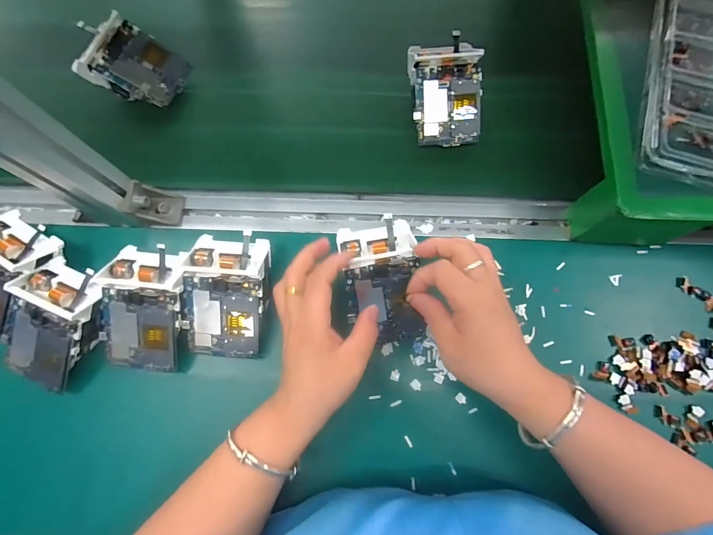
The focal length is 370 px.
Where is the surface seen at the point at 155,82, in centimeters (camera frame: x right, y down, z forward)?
(-23.4, -21.6, 42.6)

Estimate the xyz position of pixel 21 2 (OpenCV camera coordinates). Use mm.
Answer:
(-540, -427, 589)

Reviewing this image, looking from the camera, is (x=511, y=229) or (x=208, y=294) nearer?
(x=208, y=294)

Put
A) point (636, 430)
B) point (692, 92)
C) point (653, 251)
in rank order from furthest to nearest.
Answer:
point (653, 251), point (692, 92), point (636, 430)

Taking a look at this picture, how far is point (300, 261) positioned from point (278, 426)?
5.12 inches

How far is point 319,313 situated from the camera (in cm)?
27.8

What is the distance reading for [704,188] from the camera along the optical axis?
0.312 meters

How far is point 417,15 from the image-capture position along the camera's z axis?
491 mm

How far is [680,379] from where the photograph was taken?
35.4 cm

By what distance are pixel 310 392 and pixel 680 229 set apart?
38.6cm

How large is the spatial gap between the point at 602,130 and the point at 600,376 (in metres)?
0.236

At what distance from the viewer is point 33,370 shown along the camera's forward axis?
1.145 ft

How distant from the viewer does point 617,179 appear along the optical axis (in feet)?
1.047

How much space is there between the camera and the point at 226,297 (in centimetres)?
34.2

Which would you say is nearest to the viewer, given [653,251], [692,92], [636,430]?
[636,430]

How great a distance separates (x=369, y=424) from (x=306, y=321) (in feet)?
0.479

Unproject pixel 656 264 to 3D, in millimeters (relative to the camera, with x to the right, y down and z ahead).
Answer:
(318, -4, 388)

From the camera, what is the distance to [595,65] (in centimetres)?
35.8

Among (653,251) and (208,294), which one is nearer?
(208,294)

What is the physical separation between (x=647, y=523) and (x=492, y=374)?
0.419 feet

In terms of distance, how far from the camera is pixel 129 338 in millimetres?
349

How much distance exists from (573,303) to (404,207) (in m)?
0.203

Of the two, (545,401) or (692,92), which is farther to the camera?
(692,92)
